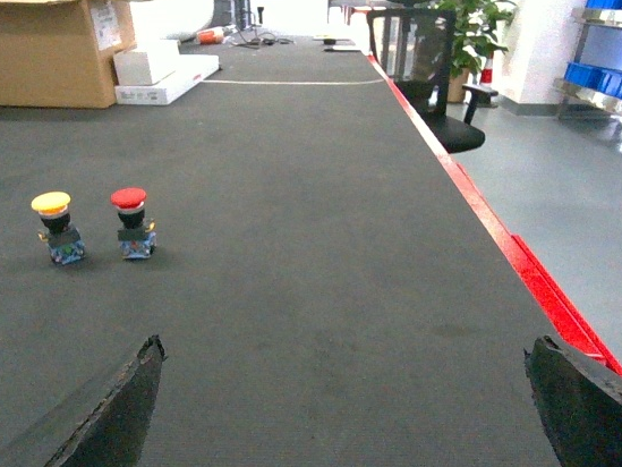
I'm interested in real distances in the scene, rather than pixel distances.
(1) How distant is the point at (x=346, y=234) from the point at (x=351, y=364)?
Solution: It comes to 23.8 cm.
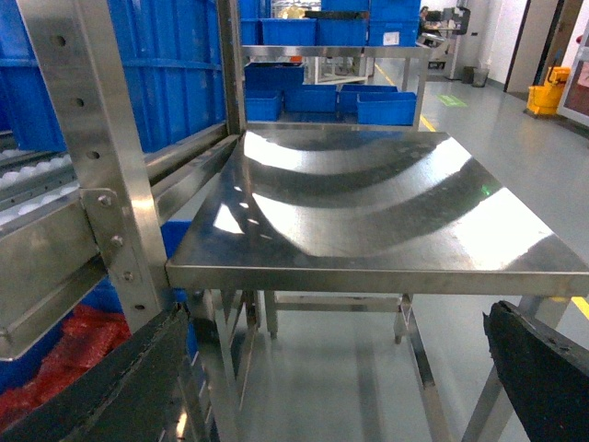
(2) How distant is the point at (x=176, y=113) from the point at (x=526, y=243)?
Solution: It comes to 68.5 cm.
